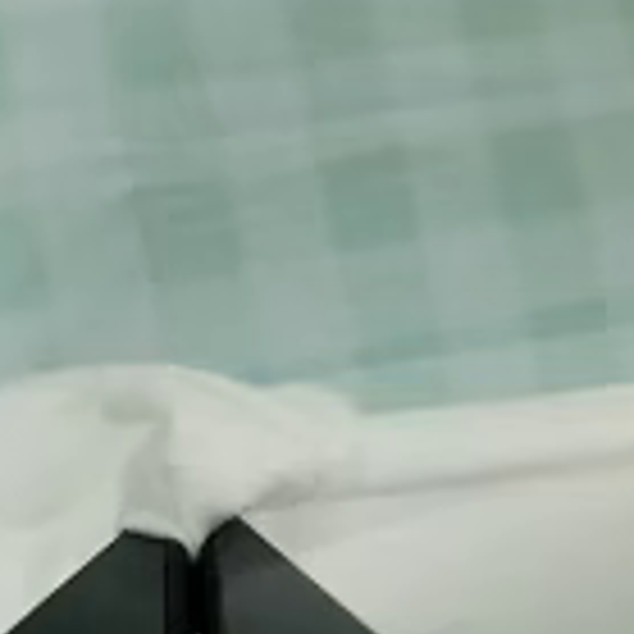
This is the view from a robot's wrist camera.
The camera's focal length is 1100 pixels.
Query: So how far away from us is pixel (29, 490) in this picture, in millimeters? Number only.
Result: 401
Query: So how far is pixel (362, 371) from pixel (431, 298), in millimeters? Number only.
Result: 43
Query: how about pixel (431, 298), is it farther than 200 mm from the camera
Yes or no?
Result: Yes
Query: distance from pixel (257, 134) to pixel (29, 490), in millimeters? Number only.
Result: 169
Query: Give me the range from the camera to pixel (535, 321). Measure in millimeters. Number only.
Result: 471
